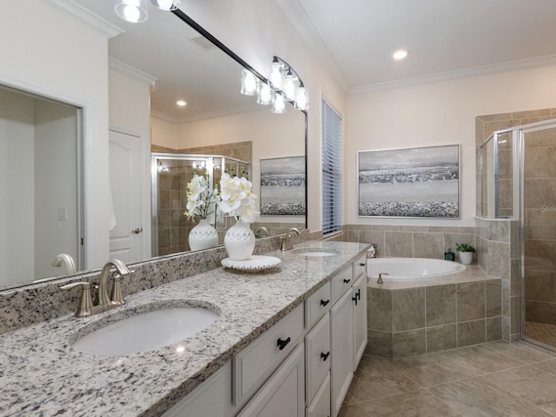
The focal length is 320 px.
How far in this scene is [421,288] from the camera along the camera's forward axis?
8.25 ft

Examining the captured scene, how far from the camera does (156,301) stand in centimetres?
95

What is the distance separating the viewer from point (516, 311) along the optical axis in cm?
269

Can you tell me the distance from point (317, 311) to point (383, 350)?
151cm

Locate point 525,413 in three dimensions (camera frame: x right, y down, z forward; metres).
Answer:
(1.35, 1.13, 1.79)

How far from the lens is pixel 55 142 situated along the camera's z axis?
832 millimetres

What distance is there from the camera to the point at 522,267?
2.72 metres

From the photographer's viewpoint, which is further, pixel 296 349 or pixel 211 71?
pixel 211 71

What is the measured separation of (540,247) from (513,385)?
1314 mm

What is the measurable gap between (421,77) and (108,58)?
11.5 feet

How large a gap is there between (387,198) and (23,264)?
3.54 m

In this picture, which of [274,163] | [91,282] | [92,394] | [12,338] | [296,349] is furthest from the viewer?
[274,163]

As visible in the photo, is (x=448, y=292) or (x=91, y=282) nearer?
(x=91, y=282)

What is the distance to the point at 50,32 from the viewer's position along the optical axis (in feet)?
2.68

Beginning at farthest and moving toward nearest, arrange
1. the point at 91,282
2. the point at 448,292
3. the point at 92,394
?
the point at 448,292 > the point at 91,282 > the point at 92,394

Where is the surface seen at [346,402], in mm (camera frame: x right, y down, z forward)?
(402, 1151, 1887)

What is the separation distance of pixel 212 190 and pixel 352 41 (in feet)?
7.10

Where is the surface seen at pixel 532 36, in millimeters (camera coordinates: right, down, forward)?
(2168, -1471, 2790)

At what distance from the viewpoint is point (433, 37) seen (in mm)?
2778

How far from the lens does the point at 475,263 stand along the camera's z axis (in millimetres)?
3297

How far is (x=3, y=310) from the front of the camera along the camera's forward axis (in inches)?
28.1

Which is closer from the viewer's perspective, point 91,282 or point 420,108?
point 91,282

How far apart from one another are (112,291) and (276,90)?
1684 mm
